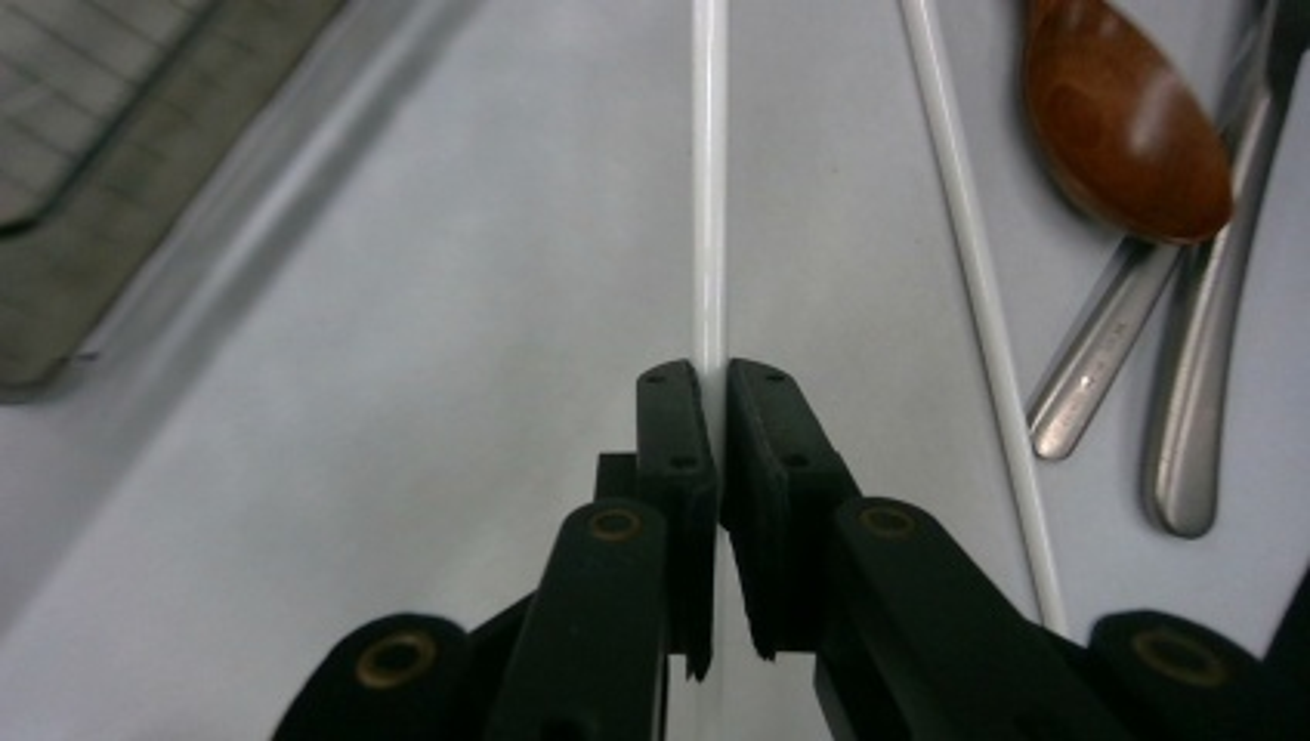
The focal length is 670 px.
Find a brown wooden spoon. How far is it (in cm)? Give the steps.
Position in the image: (1129, 143)
Endpoints: (1047, 165), (1183, 79)
Span in the image = √((1183 - 1047)² + (165 - 79)²) = 161 px
Real span ≈ 3.6 cm
Depth = focal length × real span / span in the image = 670 × 3.6 / 161 = 15.0 cm
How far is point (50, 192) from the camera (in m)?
0.112
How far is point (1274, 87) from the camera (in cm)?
16.8
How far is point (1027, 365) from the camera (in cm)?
16.3
